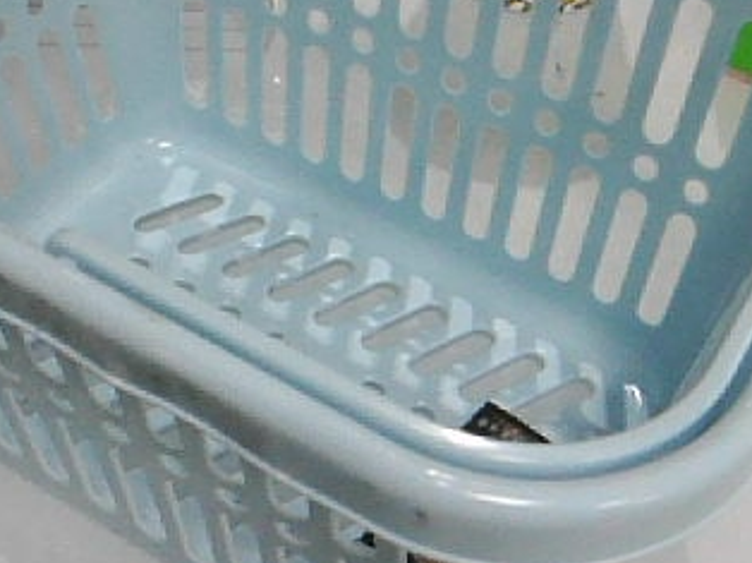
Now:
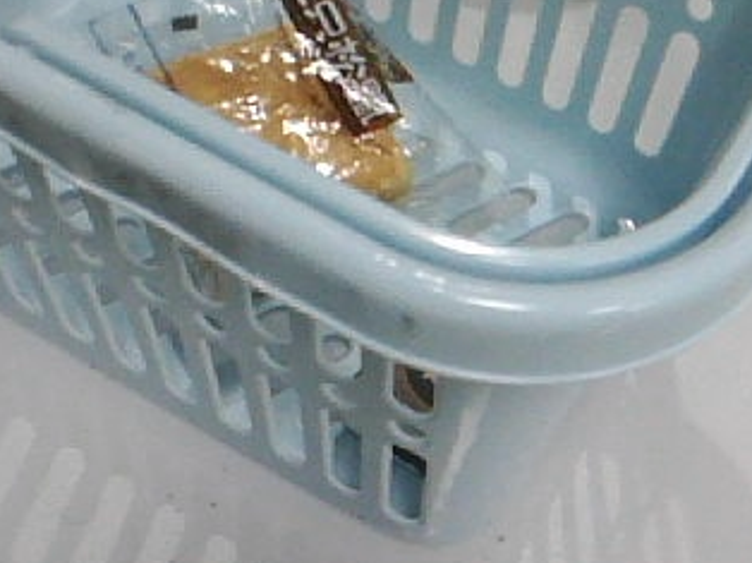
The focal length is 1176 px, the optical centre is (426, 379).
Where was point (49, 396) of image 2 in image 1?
[70, 561]
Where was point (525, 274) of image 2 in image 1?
[533, 471]
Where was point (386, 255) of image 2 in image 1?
[402, 453]
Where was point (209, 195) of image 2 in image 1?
[237, 397]
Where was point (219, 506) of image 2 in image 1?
out of view
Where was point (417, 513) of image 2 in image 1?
out of view
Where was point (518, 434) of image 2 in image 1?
out of view
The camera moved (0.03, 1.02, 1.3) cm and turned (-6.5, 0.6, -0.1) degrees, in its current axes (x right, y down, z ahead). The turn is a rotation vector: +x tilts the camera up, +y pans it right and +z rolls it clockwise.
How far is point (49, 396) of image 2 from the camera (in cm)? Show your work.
Match in image 1: (70, 561)
Lens distortion: small
Without the rotation = (70, 561) rotated by (6.5, -0.6, 0.1) degrees = (60, 426)
Disparity in y = 426 - 396 = 30 px
Pixels from centre = 426 - 379 = 47 px
Depth = (focal length * move down - pixels from centre * move ahead) / disparity = (1176 * 1.02 - 47 * 1.3) / 30 = (1199.52 - 61.1) / 30 = 1138.42 / 30 = 37.9 cm
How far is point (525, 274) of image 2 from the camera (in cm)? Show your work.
Match in image 1: (533, 471)
Lens distortion: small
Without the rotation = (533, 471) rotated by (6.5, -0.6, 0.1) degrees = (520, 338)
Disparity in y = 338 - 274 = 64 px
Pixels from centre = 338 - 379 = -41 px
Depth = (focal length * move down - pixels from centre * move ahead) / disparity = (1176 * 1.02 - (-41) * 1.3) / 64 = (1199.52 - (-53.3)) / 64 = 1252.82 / 64 = 19.6 cm
